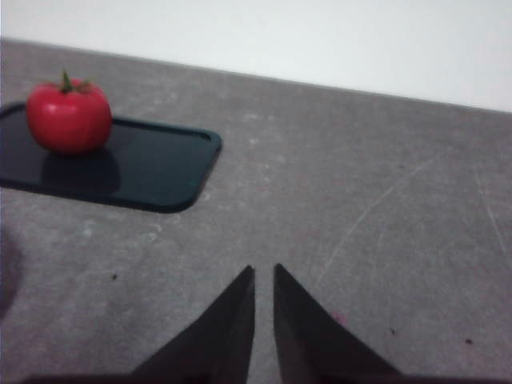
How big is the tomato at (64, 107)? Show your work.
Actual size ≈ 7.2 cm
Edge pixels: (52, 83), (87, 152)
Size in the image = √((87 − 52)² + (152 − 83)²) = 77 px
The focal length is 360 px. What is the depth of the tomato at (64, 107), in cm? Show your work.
Distance = focal length × actual size / size in the image = 360 × 7.2 / 77 = 33.7 cm
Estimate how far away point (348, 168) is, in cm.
42.9
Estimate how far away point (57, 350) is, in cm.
20.8
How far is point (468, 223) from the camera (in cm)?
36.4
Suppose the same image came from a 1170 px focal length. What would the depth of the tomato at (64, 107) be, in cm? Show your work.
Distance = focal length × actual size / size in the image = 1170 × 7.2 / 77 = 109.4 cm
